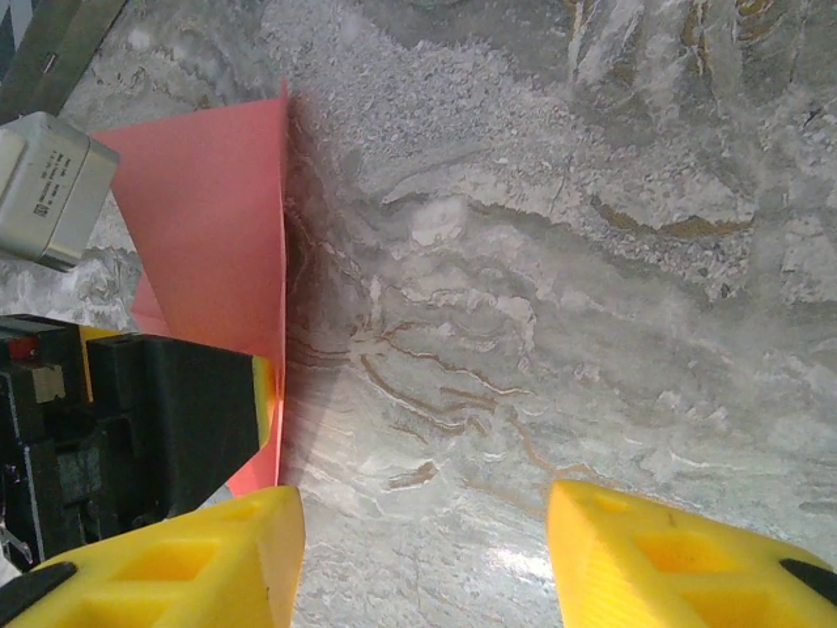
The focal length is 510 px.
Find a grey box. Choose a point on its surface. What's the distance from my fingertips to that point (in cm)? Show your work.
Where the fingertips would meet: at (426, 508), depth ≈ 9.3 cm
Grey box: at (46, 183), depth ≈ 14.5 cm
Forward = object depth − fingertip depth = 14.5 − 9.3 = 5.2 cm
Right of the fingertips ≈ -10.8 cm
Down from the fingertips ≈ -7.3 cm
Distance = √(forward² + right² + down²) = √(5.2² + (-10.8)² + (-7.3)²) = 14.0 cm
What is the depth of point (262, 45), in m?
0.242
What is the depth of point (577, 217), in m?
0.148
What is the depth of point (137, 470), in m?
0.156
